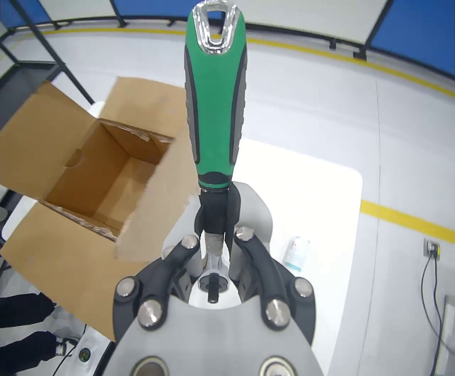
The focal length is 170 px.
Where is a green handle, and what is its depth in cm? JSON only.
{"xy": [215, 67], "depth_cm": 6.7}
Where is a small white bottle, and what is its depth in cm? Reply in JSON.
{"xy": [299, 247], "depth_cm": 38.9}
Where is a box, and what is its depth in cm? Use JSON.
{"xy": [87, 170], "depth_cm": 41.5}
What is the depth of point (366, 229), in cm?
104.1
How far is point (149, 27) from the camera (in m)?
2.07
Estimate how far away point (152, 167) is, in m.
0.52
